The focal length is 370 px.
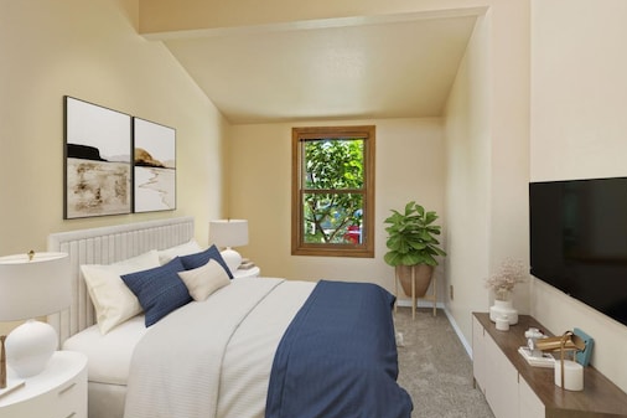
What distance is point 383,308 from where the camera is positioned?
2693mm

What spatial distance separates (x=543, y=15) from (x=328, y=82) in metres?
2.10

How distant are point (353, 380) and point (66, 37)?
8.99 feet

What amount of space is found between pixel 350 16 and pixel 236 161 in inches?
113

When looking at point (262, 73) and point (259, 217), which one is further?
point (259, 217)

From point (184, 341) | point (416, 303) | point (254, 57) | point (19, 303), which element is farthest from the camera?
point (416, 303)

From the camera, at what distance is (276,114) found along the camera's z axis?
4.86m

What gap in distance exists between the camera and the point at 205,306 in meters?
2.52

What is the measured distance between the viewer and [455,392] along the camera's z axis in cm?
267

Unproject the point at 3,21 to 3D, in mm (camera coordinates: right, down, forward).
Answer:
(-1728, -1042, 2035)

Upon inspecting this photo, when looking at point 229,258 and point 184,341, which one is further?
point 229,258

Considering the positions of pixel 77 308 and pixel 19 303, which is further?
pixel 77 308

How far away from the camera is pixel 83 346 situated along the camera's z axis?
7.01 feet

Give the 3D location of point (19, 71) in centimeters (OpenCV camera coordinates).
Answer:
(-171, -80, 213)

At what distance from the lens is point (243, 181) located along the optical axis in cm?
523

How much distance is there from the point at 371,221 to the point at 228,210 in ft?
6.46

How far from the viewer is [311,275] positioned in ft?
16.8

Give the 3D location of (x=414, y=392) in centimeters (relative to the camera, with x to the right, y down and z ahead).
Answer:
(71, 129, 268)

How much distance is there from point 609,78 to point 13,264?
2.88 metres

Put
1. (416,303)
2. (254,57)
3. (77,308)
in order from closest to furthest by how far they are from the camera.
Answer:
1. (77,308)
2. (254,57)
3. (416,303)

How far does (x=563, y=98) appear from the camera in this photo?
7.25 feet

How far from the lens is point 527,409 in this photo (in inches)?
71.7

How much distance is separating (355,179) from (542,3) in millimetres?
2952
